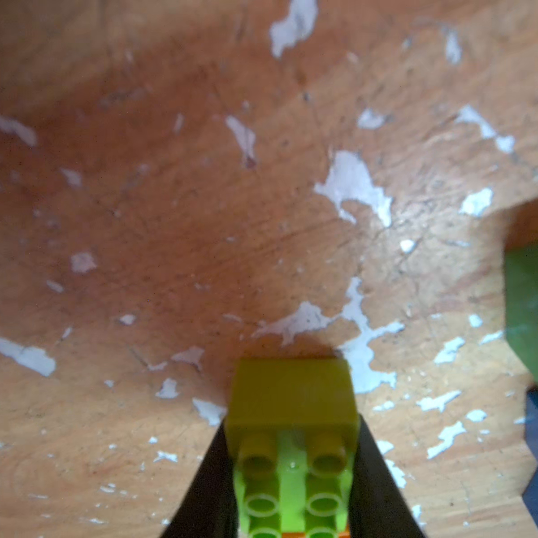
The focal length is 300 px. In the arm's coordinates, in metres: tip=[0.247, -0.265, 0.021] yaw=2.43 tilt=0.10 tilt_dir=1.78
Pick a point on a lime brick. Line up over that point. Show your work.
Lime brick: at (291, 401)
Going straight down, the gripper lands at: (295, 431)
Gap right in the image ~ -0.002 m
Gap up in the image ~ 0.026 m
Image right, in the arm's axes = (cos(yaw), sin(yaw)) = (cos(2.43), sin(2.43)) = (-0.757, 0.653)
Image up, in the arm's axes = (-sin(yaw), cos(yaw)) = (-0.653, -0.757)
Move = gap right * image right + gap up * image up = -0.002 * (-0.757, 0.653) + 0.026 * (-0.653, -0.757) = (-0.015, -0.021) m
Goal = tip + move = (0.247, -0.265) + (-0.015, -0.021) = (0.232, -0.286) m
Length of the move = sqrt((-0.015)**2 + (-0.021)**2) = 0.026 m
Lined up already (within 0.02 m)? 0.026 >= 0.02, so no
